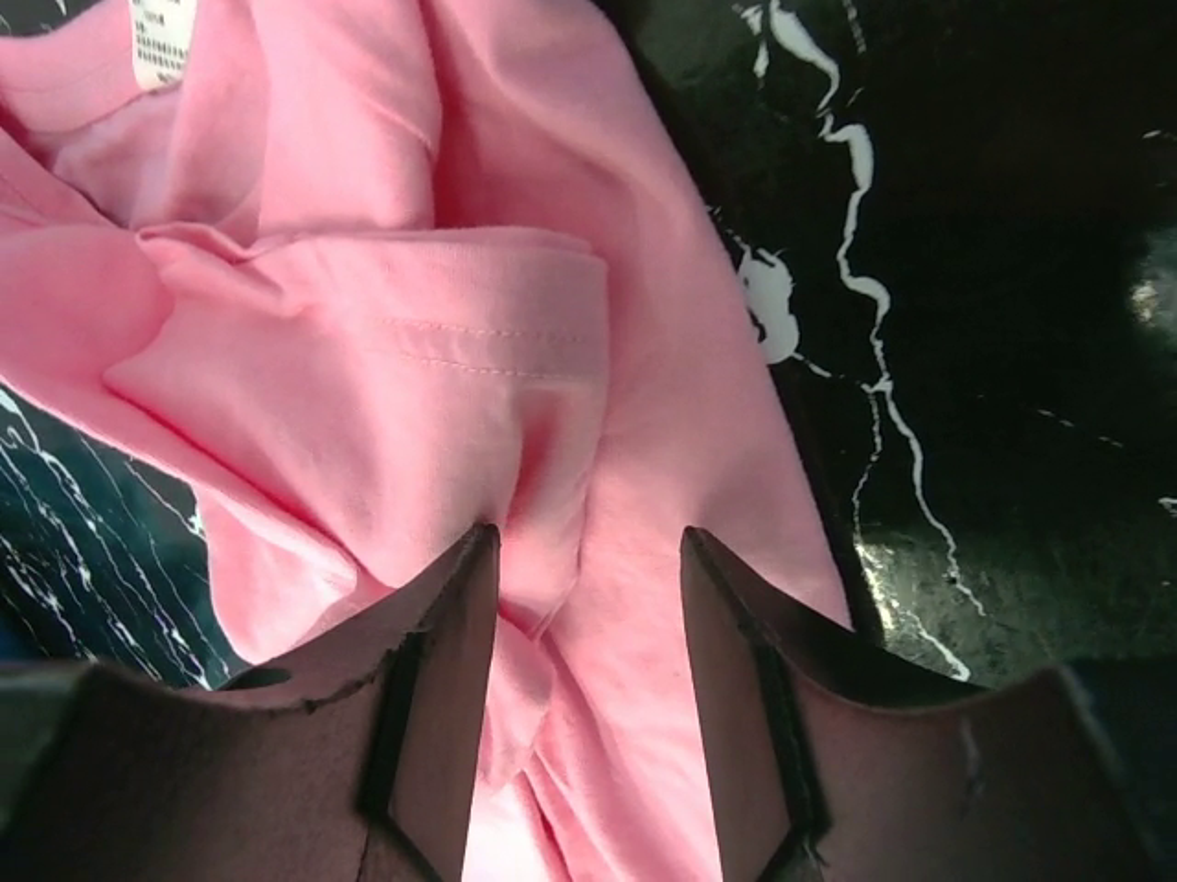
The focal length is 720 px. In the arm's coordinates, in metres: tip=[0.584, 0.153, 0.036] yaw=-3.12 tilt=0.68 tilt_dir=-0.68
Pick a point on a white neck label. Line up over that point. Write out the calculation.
White neck label: at (162, 43)
Where the gripper would land: (620, 513)
Error right in the image ≈ -0.119 m
Error up in the image ≈ 0.097 m
Image right, in the arm's axes = (cos(yaw), sin(yaw)) = (cos(-3.12), sin(-3.12)) = (-1.000, -0.022)
Image up, in the arm's axes = (-sin(yaw), cos(yaw)) = (0.022, -1.000)
Move = error right · image right + error up · image up = -0.119 · (-1.000, -0.022) + 0.097 · (0.022, -1.000) = (0.121, -0.094) m
Goal = tip + move = (0.584, 0.153) + (0.121, -0.094) = (0.705, 0.059) m
Distance to move = √(0.121² + (-0.094)²) = 0.153 m
Lined up to begin with (within 0.02 m)? 0.153 ≥ 0.02, so no
